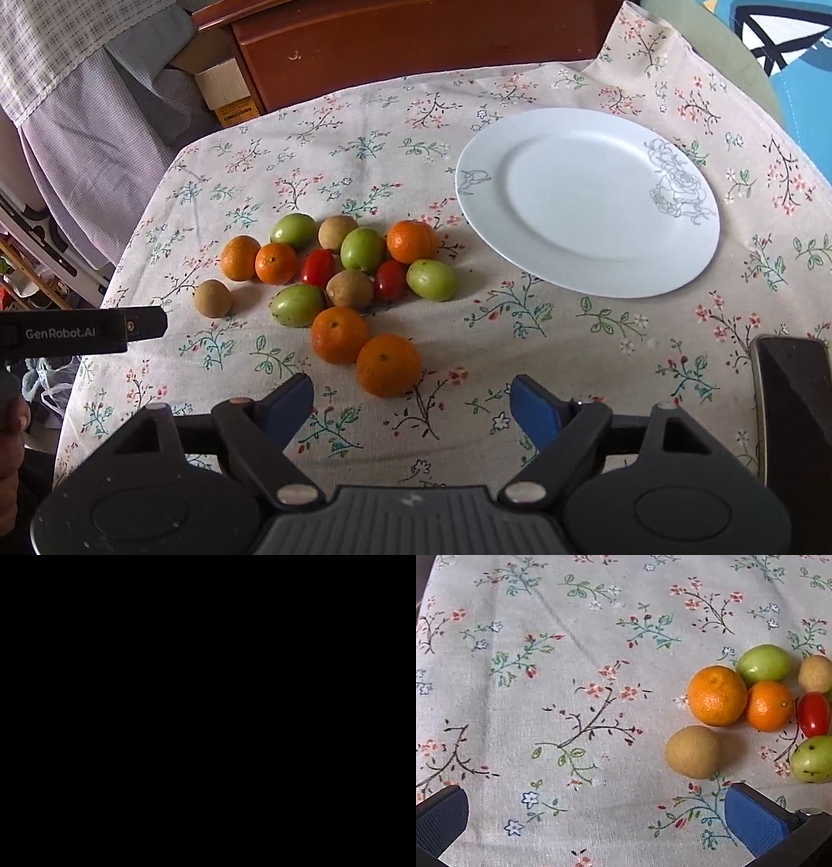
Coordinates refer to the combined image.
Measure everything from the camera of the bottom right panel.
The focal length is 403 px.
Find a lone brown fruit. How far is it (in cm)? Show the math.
Position in the image: (693, 752)
Edge pixels: (667, 740), (722, 762)
Apparent size = sqrt((722 - 667)**2 + (762 - 740)**2) = 59 px
Actual size ~ 3.1 cm
Distance from the camera = focal length * actual size / apparent size = 403 * 3.1 / 59 = 21.2 cm
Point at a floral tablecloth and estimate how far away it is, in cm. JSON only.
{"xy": [575, 620], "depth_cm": 27.5}
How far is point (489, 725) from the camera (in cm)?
22.6
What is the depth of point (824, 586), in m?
0.30
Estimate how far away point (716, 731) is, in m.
0.23
